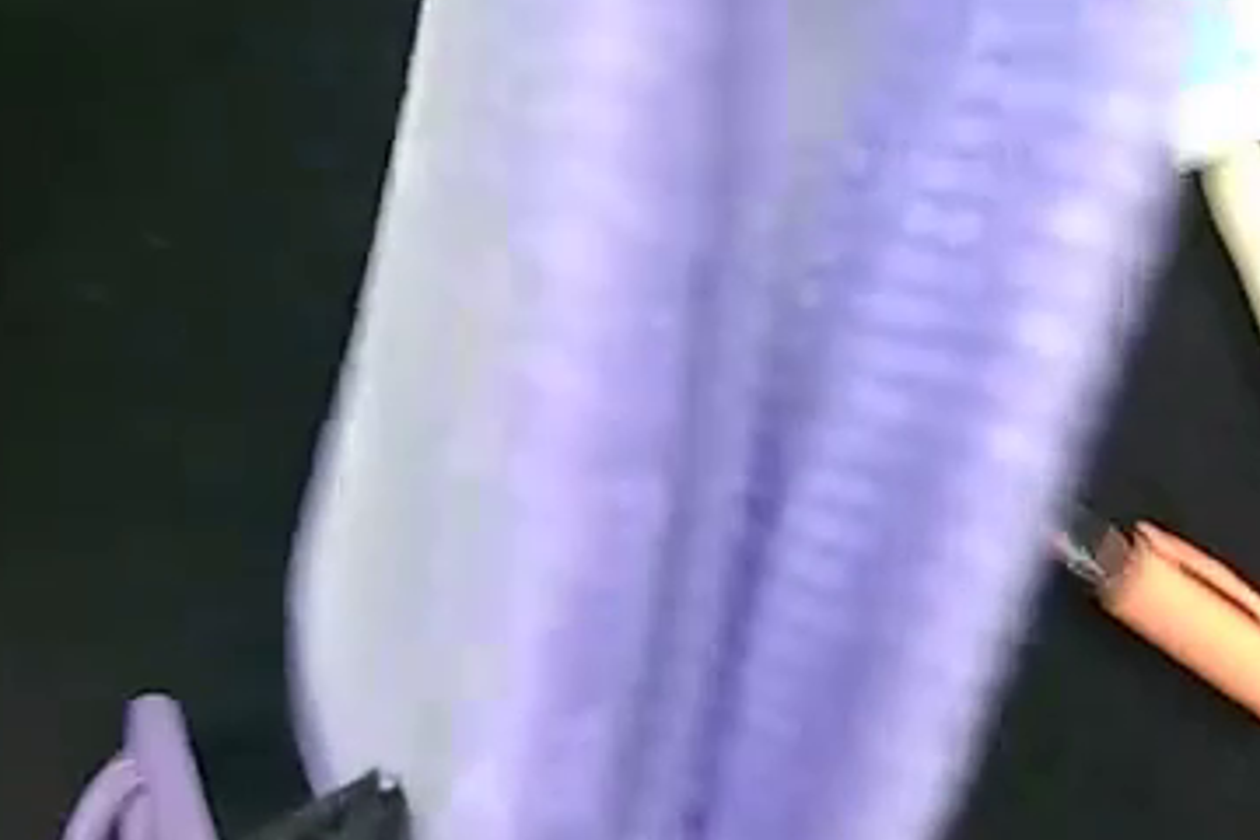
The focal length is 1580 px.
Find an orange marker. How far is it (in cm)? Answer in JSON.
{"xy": [1167, 589], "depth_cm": 27.0}
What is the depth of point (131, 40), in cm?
24.8
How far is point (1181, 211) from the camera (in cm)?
26.7
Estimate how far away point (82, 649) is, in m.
0.258
